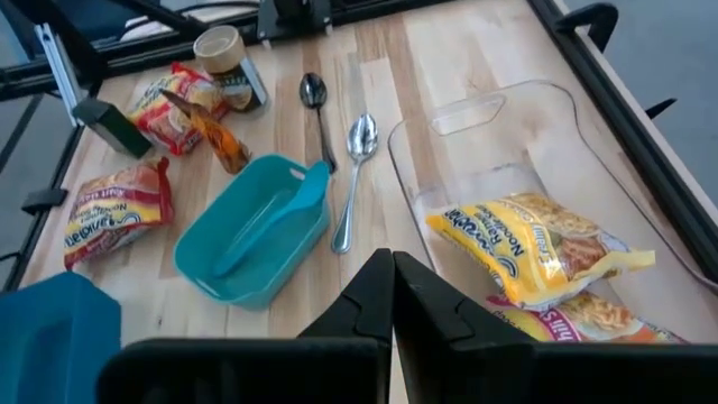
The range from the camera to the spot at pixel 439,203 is 40.2 cm.
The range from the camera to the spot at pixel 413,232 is 38.9 cm.
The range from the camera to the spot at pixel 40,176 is 177.6 cm.
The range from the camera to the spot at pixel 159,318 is 38.7 cm.
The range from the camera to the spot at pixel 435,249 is 37.4 cm.
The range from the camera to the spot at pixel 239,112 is 51.0 cm.
